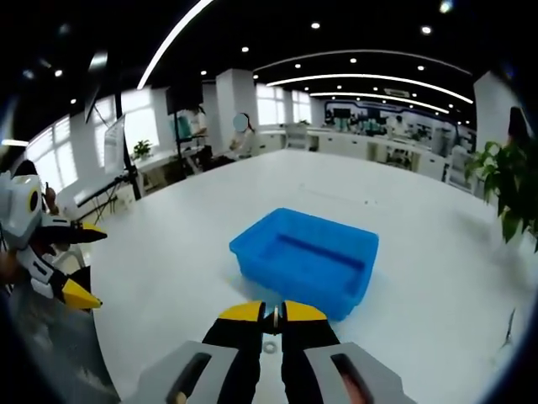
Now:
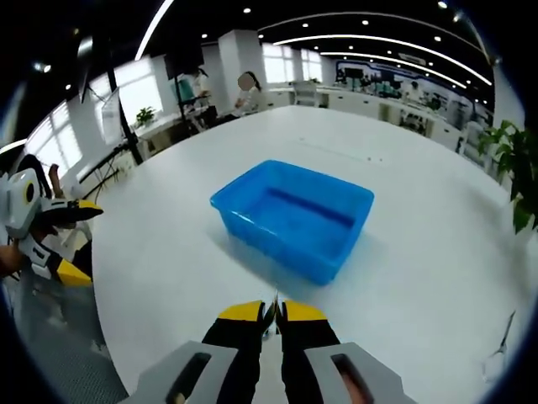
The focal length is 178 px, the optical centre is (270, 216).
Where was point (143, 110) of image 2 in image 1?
[140, 143]
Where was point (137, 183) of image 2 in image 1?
[138, 219]
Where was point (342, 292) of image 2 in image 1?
[358, 324]
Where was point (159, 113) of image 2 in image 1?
[155, 147]
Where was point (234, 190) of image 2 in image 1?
[250, 237]
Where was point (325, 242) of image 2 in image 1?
[337, 283]
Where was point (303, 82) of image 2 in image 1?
[294, 124]
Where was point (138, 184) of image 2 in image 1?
[139, 220]
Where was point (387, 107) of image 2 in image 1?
[375, 145]
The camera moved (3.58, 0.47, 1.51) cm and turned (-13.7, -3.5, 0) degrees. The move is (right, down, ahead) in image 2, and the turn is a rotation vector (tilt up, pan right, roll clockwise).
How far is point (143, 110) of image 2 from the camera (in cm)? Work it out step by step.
Match in image 1: (140, 143)
Lens distortion: too large to triangulate
Depth ≈ 191.6 cm
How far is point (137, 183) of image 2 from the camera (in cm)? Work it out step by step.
Match in image 1: (138, 219)
Lens distortion: too large to triangulate
Depth ≈ 40.7 cm
